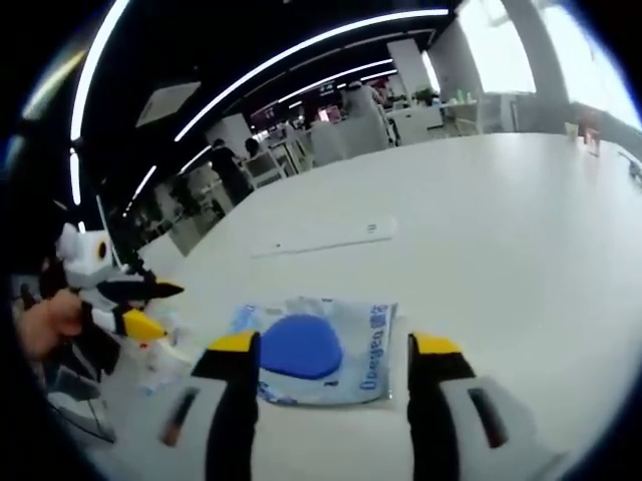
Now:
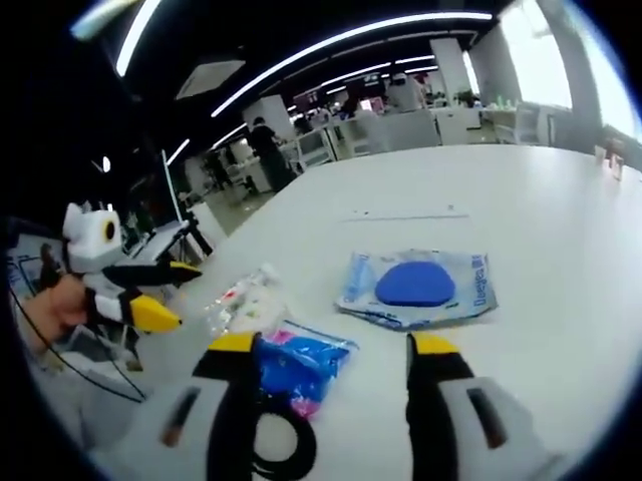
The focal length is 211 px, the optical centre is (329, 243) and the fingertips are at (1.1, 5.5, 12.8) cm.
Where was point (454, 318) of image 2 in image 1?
[330, 401]
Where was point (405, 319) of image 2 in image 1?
[277, 390]
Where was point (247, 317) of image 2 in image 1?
[150, 370]
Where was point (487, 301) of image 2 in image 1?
[377, 385]
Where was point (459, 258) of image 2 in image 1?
[356, 310]
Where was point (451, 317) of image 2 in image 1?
[326, 399]
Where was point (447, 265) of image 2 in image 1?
[338, 321]
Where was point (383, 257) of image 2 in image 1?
[269, 308]
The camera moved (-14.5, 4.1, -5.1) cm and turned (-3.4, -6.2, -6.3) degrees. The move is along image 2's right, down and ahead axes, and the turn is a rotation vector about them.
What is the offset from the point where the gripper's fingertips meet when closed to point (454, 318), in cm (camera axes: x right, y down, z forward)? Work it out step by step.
Same point in image 1: (330, 401)
Lens distortion: too large to triangulate
Depth ≈ 20.3 cm
Right of the camera ≈ 14.5 cm
Down from the camera ≈ 8.7 cm
From the fingertips = (right, down, depth) - fingertips = (14.5, 8.7, 20.3) - (1.1, 5.5, 12.8) = (13.4, 3.2, 7.5) cm
Is that point where the fingertips would close? no
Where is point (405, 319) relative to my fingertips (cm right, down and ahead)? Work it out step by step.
Same point in image 1: (277, 390)
Lens distortion: too large to triangulate
Depth ≈ 23.9 cm
Right of the camera ≈ 9.5 cm
Down from the camera ≈ 9.5 cm
From the fingertips = (right, down, depth) - fingertips = (9.5, 9.5, 23.9) - (1.1, 5.5, 12.8) = (8.4, 4.0, 11.1) cm
Is that point where the fingertips would close? no
